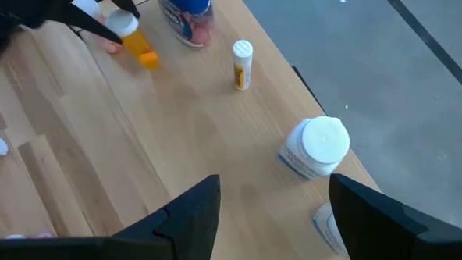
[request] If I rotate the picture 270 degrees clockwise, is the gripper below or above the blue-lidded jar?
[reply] Above
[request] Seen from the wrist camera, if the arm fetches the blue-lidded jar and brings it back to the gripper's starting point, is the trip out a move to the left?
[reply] Yes
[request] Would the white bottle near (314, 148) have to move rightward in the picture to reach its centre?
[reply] No
